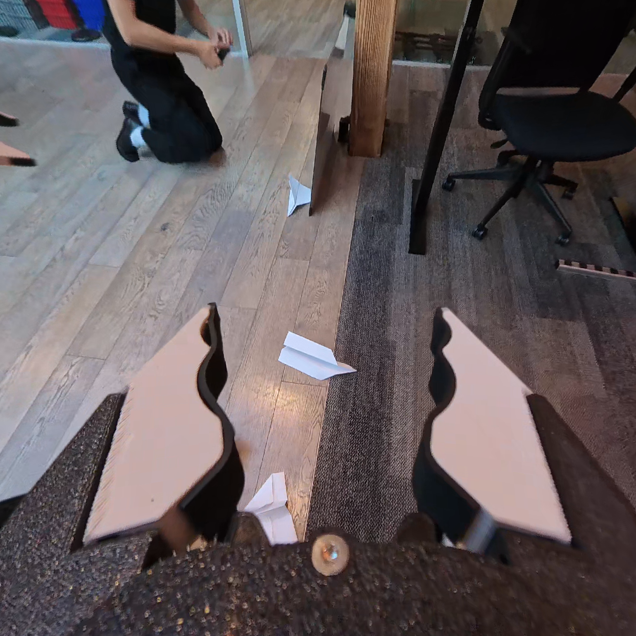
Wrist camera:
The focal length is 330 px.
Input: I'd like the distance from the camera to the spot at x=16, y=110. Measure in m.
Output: 2.427
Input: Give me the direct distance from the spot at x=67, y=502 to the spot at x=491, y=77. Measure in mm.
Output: 1807
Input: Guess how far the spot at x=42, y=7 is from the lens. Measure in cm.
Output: 330.5
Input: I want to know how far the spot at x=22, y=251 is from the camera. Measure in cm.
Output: 161.1
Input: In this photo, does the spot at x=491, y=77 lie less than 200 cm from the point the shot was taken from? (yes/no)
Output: yes
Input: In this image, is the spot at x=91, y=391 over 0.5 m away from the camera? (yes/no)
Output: yes
